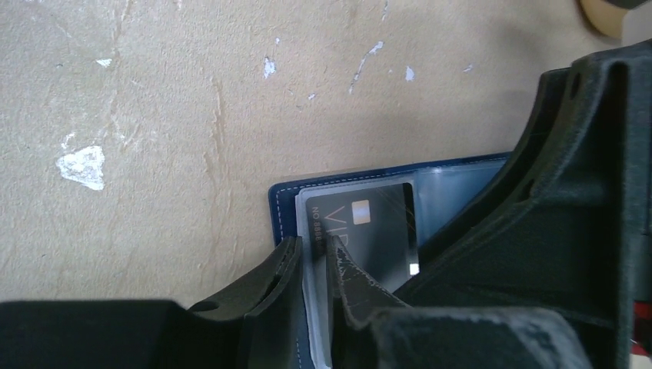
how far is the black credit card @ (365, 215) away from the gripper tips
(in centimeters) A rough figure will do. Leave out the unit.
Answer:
3
